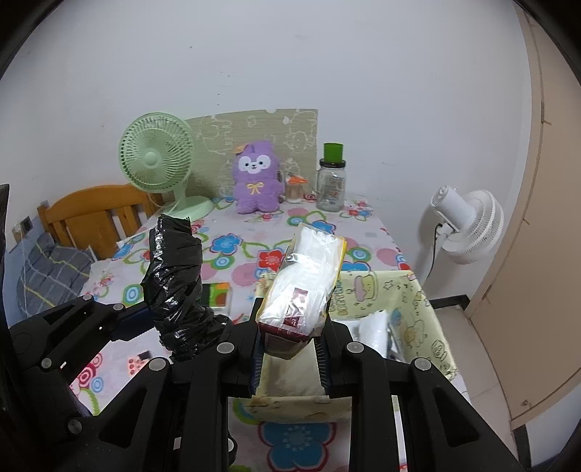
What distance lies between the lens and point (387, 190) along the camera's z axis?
722mm

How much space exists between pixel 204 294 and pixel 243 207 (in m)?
0.330

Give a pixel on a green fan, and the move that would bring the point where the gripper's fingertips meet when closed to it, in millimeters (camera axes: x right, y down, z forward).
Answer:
(156, 156), offset (-314, -255, 300)

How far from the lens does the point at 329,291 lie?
3.16 inches

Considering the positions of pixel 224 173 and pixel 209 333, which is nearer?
pixel 209 333

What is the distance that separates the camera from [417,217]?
777 mm

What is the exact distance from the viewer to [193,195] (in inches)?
28.76

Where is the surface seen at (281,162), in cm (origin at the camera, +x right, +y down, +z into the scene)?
(-2.3, -27.7, 67.5)

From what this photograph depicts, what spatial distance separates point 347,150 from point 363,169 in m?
0.085

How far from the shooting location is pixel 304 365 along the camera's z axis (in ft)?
0.785

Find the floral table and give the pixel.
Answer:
[367, 232]

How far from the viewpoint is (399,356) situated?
235mm

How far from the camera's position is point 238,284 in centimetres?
39.0

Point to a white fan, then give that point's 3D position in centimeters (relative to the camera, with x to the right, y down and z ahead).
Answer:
(468, 221), at (59.5, -9.1, 56.1)

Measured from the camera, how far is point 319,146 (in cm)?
64.6

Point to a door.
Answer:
(545, 181)

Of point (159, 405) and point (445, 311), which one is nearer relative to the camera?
point (159, 405)

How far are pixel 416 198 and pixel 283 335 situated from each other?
848 mm

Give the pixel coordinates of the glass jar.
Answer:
(331, 186)

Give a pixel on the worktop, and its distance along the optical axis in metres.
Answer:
(251, 236), 0.518 metres

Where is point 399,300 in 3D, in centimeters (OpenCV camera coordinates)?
(14.8, 6.8, 26.7)

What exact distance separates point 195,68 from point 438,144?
853 mm

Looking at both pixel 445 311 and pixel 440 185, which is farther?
pixel 445 311
